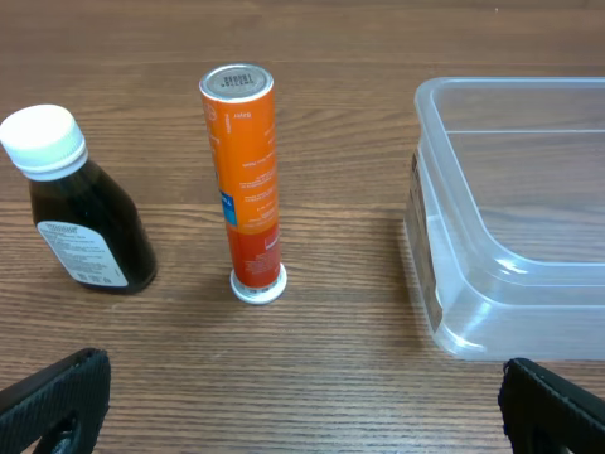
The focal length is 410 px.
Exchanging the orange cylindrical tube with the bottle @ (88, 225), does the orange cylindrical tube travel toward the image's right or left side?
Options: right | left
left
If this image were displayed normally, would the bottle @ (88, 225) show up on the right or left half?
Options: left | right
left
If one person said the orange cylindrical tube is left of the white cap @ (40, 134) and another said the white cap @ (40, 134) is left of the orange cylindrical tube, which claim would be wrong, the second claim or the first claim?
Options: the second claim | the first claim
the first claim
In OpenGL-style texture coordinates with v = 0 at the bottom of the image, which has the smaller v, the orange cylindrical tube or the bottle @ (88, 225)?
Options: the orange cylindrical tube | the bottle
the bottle
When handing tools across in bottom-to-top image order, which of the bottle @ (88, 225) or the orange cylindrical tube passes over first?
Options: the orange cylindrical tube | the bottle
the bottle
